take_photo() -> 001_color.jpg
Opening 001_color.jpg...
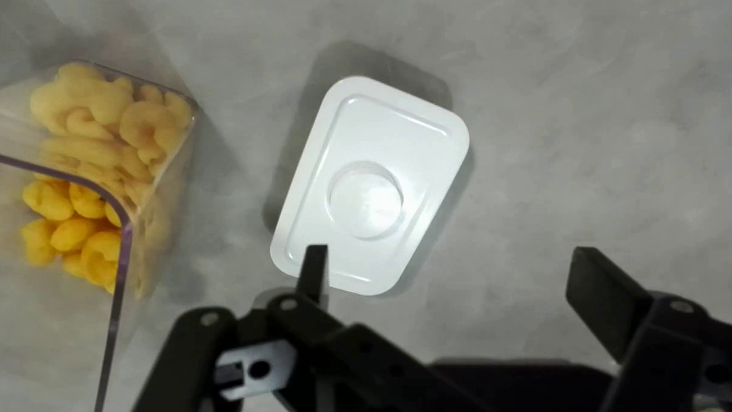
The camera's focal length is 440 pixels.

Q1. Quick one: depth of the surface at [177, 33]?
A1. 293 mm

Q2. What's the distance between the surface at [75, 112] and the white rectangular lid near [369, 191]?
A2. 191 mm

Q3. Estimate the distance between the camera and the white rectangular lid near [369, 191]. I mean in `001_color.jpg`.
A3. 322 mm

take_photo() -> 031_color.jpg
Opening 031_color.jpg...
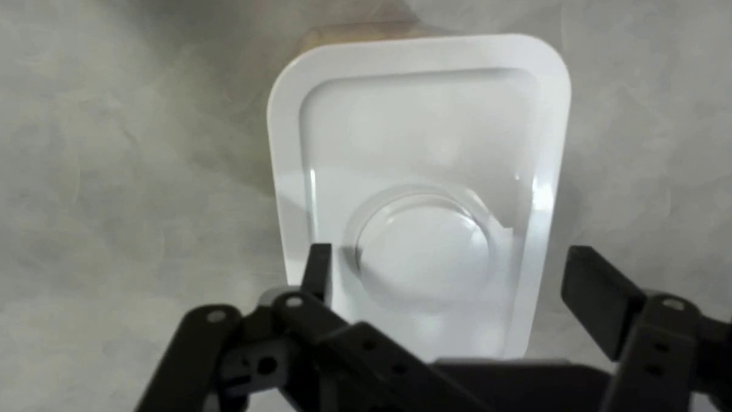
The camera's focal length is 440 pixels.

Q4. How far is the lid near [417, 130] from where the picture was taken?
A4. 174 mm

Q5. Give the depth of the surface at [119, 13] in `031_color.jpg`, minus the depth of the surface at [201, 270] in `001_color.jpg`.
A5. -107 mm

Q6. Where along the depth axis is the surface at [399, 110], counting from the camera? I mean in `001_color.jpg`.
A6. 299 mm

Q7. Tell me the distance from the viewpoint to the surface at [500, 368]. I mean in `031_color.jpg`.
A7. 94 mm

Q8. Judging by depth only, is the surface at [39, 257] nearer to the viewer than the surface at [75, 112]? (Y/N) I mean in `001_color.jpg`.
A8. N

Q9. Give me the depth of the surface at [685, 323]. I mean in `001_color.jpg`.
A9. 107 mm

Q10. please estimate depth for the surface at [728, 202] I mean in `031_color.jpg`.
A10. 382 mm

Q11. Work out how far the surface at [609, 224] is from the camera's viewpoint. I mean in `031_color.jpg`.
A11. 379 mm

